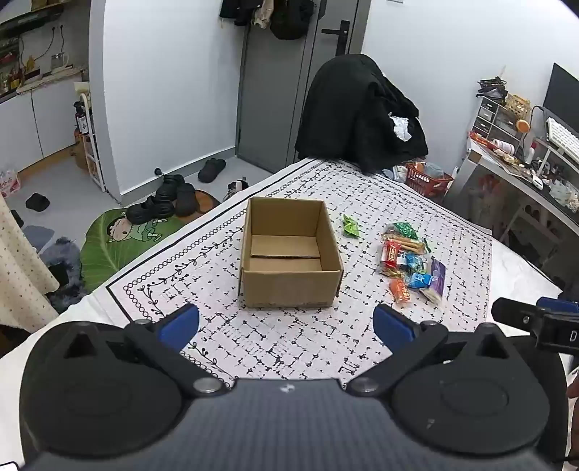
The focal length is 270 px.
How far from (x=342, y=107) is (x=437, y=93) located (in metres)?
0.57

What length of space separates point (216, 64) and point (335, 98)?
96.6 cm

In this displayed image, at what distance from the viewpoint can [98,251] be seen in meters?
1.01

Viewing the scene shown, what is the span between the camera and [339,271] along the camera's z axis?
385mm

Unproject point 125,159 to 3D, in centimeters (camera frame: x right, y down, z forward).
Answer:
(-82.9, -42.1, 116.4)

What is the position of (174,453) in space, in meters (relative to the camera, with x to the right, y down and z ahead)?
(-0.021, 0.040, 0.036)

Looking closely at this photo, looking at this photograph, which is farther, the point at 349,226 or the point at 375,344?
the point at 349,226

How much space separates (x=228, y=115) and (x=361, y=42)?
0.96 m

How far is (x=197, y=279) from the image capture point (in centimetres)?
47.1

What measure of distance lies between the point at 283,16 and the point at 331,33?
258 millimetres

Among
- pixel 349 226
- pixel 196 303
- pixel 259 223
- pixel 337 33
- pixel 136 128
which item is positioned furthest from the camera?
pixel 136 128

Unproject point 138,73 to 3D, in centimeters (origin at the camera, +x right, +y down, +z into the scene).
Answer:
(-70.8, -80.1, 95.7)

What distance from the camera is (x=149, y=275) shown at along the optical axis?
450 mm

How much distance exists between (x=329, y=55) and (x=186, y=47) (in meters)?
0.75

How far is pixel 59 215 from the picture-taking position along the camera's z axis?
3.750 feet

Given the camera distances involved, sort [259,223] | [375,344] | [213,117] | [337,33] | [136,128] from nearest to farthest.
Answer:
[375,344], [259,223], [337,33], [136,128], [213,117]

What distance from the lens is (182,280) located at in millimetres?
463

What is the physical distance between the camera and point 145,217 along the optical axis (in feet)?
3.85

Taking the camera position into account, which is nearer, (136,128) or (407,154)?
(407,154)

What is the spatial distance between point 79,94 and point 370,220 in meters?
1.59

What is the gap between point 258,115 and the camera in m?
1.57

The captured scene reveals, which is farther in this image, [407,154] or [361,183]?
[407,154]

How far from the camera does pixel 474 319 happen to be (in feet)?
1.46
